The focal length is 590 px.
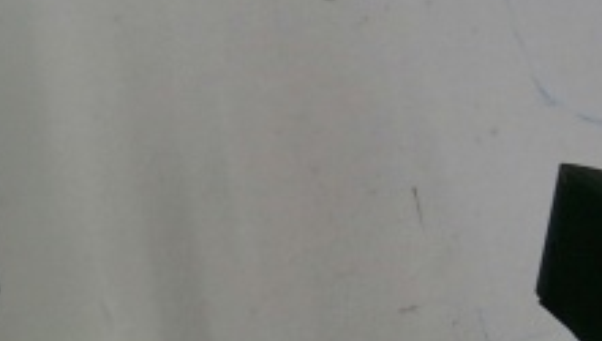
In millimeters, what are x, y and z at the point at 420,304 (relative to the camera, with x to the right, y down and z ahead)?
(44, 50, 235)

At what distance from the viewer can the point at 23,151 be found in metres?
0.207

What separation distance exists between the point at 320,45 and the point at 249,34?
29 millimetres

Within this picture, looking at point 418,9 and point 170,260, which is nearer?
point 170,260

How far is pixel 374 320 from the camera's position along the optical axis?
23.0 centimetres

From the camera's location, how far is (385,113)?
24.3cm

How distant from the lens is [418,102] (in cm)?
24.7

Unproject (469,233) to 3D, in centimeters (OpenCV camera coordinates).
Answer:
(6.4, 2.4, 24.4)

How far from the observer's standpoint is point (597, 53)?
0.884 ft

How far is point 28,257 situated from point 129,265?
1.43 inches

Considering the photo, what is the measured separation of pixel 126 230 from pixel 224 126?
2.12 inches

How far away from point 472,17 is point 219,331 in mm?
164

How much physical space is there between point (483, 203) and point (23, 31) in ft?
0.629

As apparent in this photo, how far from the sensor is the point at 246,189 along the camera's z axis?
0.225m

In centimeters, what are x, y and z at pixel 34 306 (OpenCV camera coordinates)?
(-9.5, 4.9, 20.1)

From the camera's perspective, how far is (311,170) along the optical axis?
232 mm

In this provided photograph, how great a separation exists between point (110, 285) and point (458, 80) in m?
0.160

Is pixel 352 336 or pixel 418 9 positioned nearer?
pixel 352 336

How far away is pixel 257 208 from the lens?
0.738ft

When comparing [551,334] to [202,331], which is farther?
[551,334]

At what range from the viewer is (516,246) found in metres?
0.248
